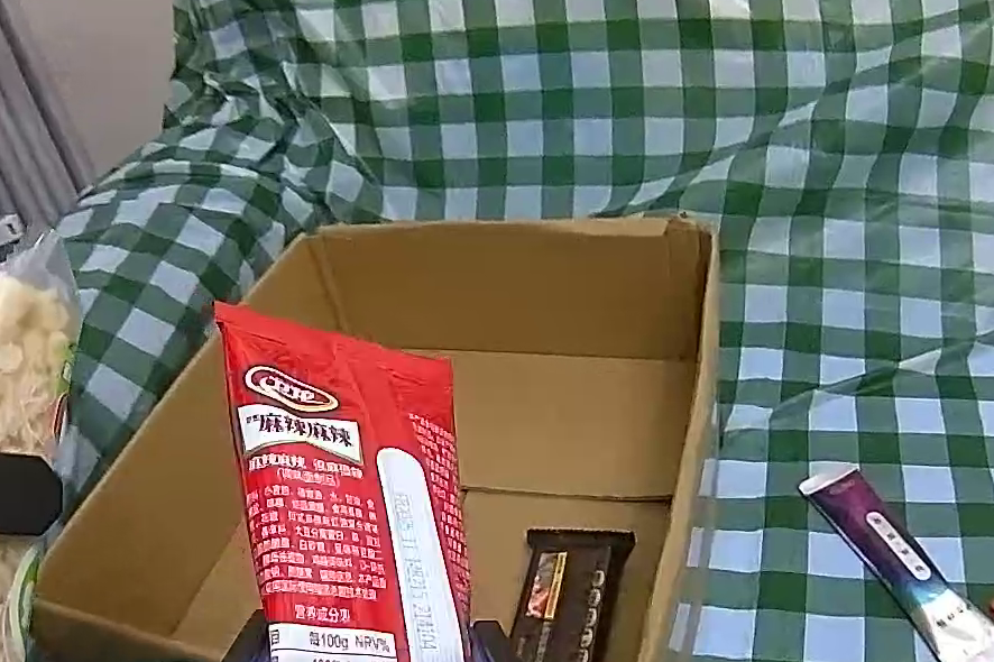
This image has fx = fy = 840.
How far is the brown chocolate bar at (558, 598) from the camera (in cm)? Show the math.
Physical size ≈ 4.6 cm
Edge pixels: (520, 592), (614, 609)
Size in the image = sqrt((614 - 520)^2 + (609 - 592)^2) = 96 px
Distance from the camera = focal length * physical size / size in the image = 840 * 4.6 / 96 = 40.2 cm
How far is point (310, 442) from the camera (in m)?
0.144
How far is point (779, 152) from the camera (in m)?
0.519
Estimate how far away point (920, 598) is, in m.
0.353
